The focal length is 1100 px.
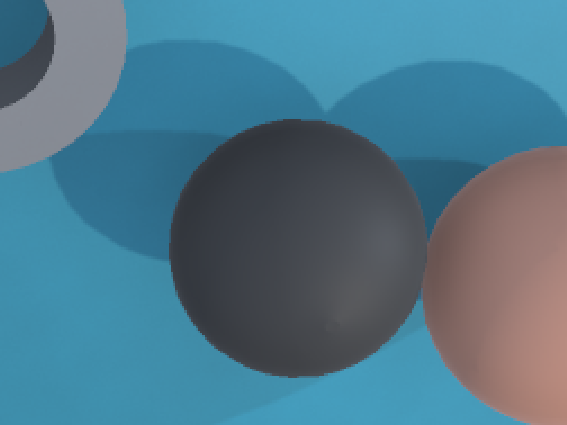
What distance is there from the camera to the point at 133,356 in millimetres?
284

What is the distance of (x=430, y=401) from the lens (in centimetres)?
31.8

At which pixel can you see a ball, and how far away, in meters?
[565, 286], 0.228 meters

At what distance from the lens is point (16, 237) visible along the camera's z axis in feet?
0.846

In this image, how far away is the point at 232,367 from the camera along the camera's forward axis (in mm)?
294

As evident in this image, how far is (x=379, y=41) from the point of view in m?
0.253

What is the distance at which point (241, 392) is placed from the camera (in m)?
0.299
